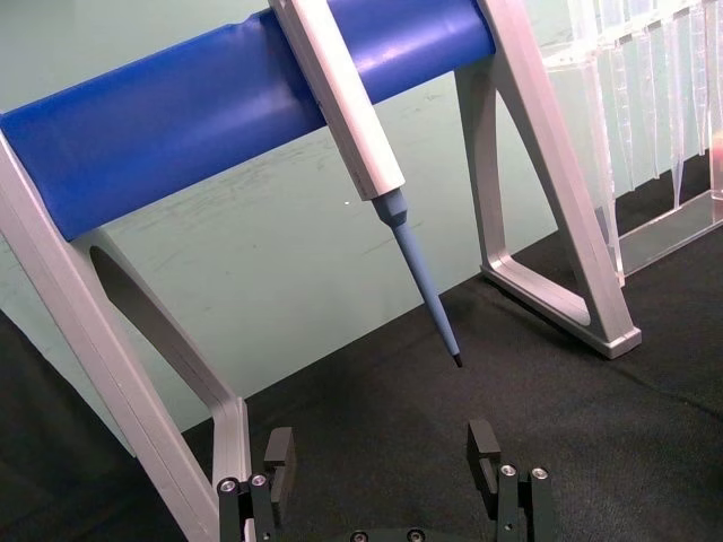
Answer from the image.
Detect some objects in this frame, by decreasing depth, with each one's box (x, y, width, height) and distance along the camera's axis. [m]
clear plastic tube: [689, 3, 19, 153], 0.389 m
clear plastic tube: [568, 0, 57, 286], 0.295 m
white and blue pipette: [270, 0, 192, 367], 0.211 m

